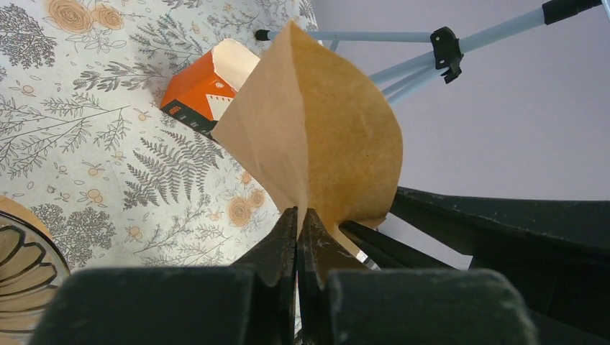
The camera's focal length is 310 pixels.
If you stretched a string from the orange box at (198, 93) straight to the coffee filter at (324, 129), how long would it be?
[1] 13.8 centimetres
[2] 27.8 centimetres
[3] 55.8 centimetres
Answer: 2
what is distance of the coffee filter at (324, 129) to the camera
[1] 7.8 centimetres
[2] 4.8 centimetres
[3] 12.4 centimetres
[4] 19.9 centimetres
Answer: 3
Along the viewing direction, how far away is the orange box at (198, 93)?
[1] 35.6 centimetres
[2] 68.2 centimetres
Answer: 1
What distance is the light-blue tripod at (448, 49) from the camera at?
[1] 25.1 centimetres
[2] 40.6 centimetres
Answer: 2
